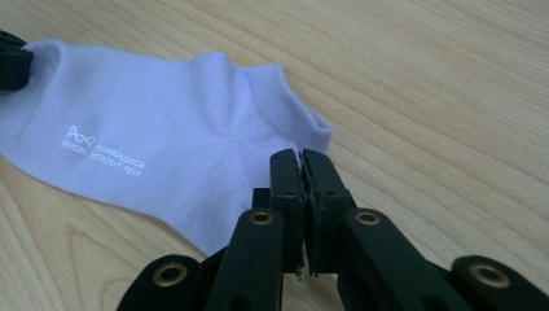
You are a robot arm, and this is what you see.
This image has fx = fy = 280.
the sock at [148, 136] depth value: 0.130 m
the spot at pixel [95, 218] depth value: 0.116 m
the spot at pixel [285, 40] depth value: 0.158 m
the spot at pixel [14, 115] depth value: 0.140 m
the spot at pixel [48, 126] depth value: 0.131 m
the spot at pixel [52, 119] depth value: 0.132 m
